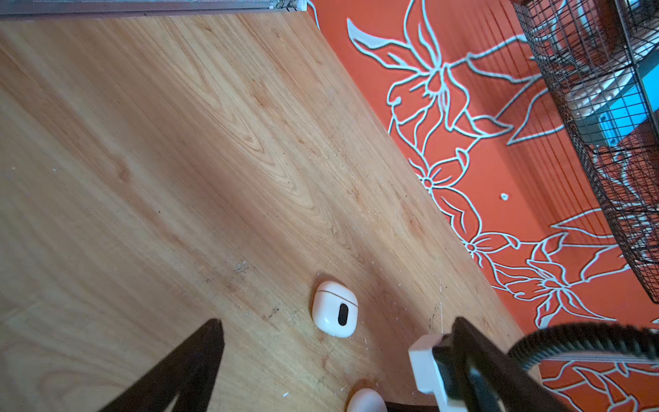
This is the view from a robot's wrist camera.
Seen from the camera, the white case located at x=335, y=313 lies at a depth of twenty-three centimetres.
